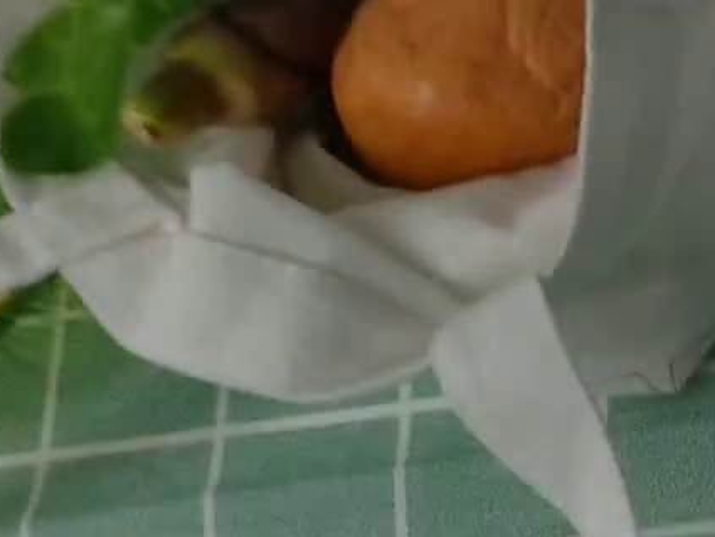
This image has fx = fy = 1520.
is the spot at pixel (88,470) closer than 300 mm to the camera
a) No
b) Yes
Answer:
a)
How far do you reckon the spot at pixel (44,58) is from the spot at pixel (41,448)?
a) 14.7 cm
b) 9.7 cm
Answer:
b)
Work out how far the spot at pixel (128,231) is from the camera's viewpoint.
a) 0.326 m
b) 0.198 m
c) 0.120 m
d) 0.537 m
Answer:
a)
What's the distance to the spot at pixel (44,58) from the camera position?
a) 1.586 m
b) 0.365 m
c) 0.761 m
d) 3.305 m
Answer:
b)
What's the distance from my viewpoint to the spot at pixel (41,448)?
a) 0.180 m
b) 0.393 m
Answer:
b)
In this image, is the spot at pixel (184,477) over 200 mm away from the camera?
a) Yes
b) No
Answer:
a)
